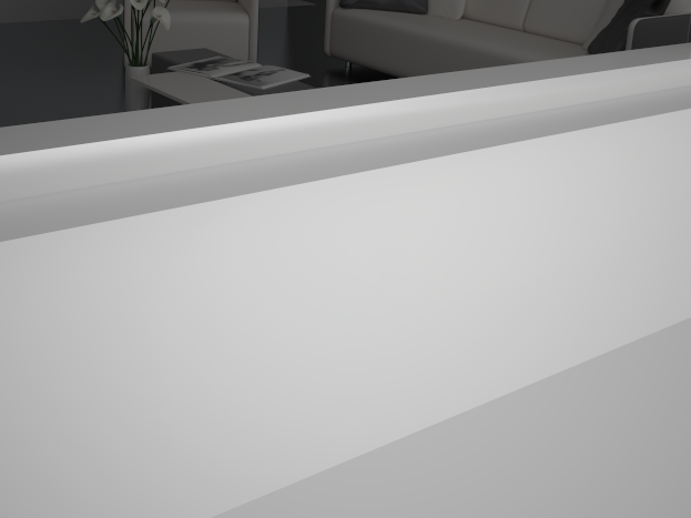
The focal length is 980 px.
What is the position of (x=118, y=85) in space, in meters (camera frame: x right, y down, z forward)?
(-1.24, -0.94, 5.27)

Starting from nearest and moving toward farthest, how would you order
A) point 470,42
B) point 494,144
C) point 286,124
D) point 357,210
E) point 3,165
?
point 3,165 < point 286,124 < point 494,144 < point 357,210 < point 470,42

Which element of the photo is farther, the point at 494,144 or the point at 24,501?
the point at 24,501

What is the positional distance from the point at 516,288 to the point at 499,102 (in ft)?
2.71

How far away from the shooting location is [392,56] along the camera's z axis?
553cm

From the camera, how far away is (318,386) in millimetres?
2149

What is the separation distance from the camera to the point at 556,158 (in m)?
2.38

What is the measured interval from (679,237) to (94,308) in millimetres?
1797

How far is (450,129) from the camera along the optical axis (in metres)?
1.65

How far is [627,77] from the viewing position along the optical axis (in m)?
1.93

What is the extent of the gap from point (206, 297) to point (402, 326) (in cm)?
54

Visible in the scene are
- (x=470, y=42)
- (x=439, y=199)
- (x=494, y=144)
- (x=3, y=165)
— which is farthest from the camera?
(x=470, y=42)

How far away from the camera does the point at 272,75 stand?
427 cm

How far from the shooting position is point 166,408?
192 centimetres

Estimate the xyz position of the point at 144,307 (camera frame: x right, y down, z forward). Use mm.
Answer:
(-361, 85, 1805)

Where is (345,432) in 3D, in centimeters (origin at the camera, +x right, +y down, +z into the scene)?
(0, 37, 225)

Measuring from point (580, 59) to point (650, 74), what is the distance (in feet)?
0.49

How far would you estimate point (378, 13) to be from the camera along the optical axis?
567cm

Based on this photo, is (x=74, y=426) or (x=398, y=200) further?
(x=398, y=200)

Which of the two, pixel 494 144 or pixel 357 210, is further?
pixel 357 210

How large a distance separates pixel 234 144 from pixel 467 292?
1.06m

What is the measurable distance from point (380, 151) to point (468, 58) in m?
3.73

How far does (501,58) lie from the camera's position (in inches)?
193
